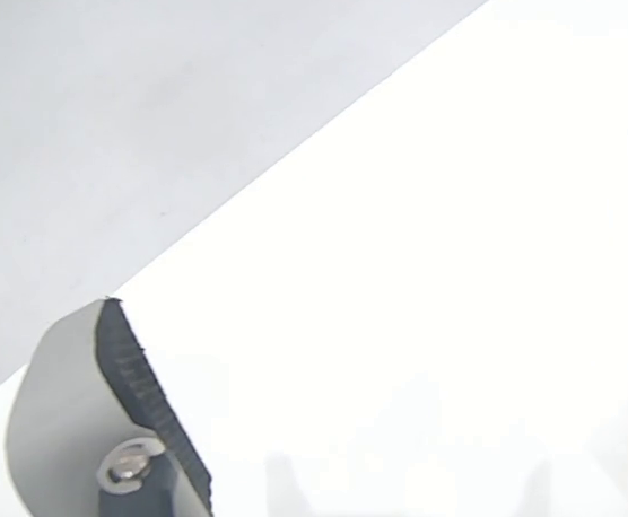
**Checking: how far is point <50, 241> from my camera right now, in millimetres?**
1069mm

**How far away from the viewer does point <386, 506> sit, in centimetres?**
22.9cm

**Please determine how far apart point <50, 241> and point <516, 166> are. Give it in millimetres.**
947mm

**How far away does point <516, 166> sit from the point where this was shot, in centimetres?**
32.4cm

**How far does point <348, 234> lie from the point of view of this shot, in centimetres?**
30.1cm

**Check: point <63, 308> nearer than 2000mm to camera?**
yes

